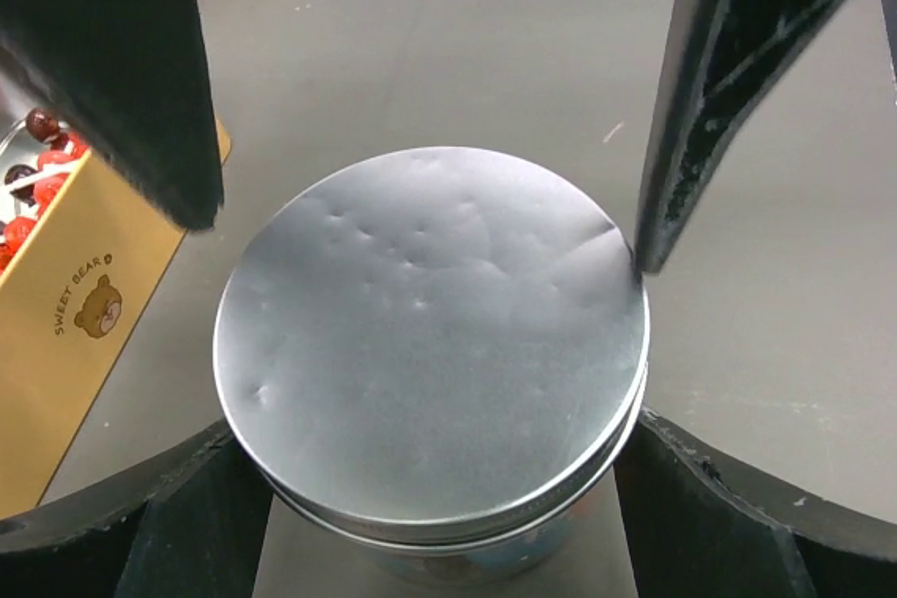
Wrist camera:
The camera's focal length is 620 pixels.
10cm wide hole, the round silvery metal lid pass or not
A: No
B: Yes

B

